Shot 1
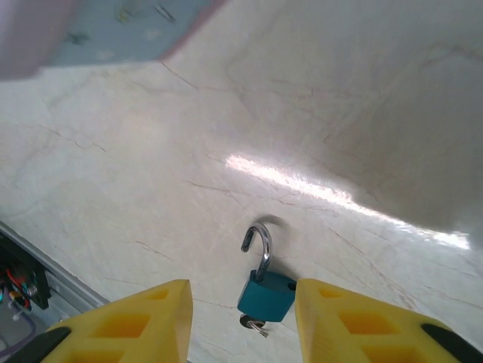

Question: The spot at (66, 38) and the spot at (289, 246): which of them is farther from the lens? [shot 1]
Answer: The spot at (289, 246)

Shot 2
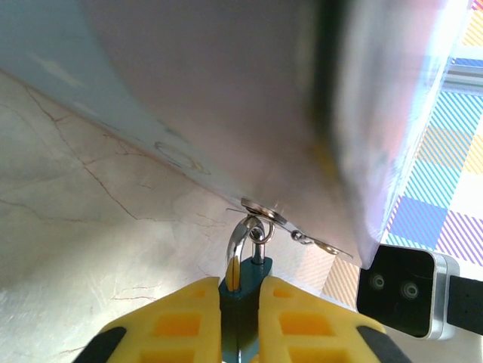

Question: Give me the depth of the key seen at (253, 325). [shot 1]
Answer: 164 millimeters

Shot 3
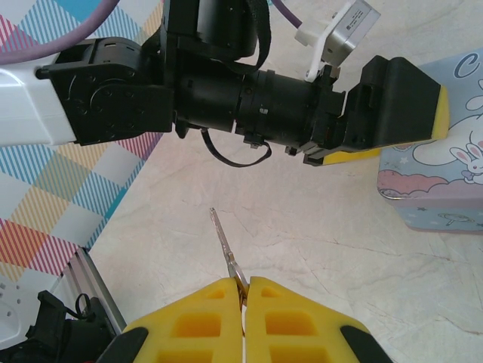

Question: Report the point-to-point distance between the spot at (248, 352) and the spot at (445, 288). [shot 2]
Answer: 109 millimeters

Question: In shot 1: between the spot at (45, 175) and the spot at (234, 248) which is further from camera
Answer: The spot at (45, 175)

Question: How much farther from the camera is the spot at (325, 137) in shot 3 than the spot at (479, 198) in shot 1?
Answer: 115 millimeters

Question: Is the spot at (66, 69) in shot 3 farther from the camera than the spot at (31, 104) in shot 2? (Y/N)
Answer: Y

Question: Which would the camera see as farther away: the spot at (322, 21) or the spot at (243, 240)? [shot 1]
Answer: The spot at (243, 240)

